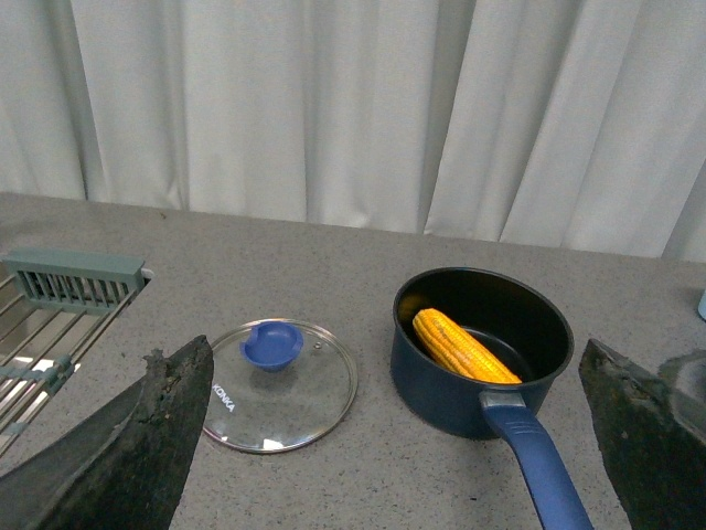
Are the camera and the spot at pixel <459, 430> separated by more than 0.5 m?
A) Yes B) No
B
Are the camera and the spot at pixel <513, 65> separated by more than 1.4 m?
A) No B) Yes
A
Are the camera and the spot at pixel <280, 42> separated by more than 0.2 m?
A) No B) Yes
B
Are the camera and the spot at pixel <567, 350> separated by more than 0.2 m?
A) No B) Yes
B
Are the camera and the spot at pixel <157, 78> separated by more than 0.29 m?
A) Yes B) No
A
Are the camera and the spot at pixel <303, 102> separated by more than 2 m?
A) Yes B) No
B
